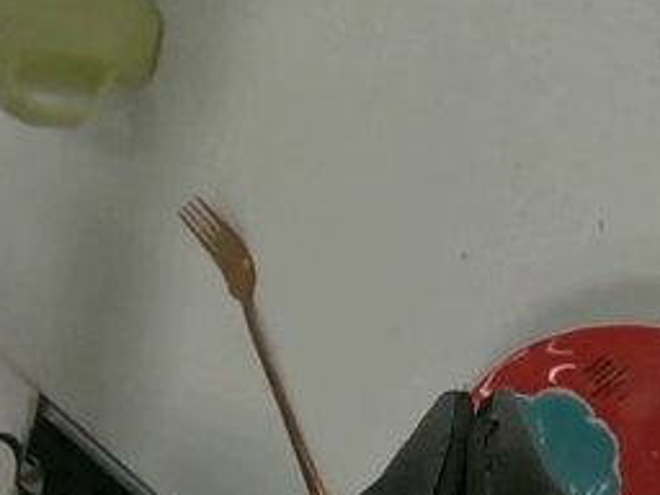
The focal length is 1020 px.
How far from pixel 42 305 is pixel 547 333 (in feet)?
1.34

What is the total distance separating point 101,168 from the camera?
0.67m

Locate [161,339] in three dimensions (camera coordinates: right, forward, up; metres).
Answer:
(-0.096, 0.622, -0.054)

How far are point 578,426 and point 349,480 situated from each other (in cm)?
15.1

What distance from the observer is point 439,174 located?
465mm

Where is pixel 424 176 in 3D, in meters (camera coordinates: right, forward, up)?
(0.044, 0.472, 0.033)

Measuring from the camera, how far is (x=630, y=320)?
0.39 m

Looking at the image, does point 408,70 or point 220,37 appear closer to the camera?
point 408,70

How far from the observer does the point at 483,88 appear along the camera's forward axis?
1.464 ft

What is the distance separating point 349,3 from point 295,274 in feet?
0.46

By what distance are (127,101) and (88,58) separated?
0.07 meters

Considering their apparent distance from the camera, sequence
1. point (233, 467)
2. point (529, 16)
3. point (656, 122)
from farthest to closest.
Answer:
point (233, 467)
point (529, 16)
point (656, 122)

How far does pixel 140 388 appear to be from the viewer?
0.64m

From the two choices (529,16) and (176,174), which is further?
(176,174)

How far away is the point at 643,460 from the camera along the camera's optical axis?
375mm

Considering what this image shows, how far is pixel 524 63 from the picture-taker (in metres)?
0.43

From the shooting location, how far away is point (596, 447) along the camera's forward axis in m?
0.39

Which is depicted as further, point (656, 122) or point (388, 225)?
point (388, 225)

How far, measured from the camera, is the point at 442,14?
464mm

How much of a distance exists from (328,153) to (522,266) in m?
0.13

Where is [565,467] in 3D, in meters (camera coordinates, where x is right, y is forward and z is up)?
(0.094, 0.400, -0.089)

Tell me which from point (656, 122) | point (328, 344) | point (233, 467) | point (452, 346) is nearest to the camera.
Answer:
point (656, 122)

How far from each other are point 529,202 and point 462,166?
0.04 m
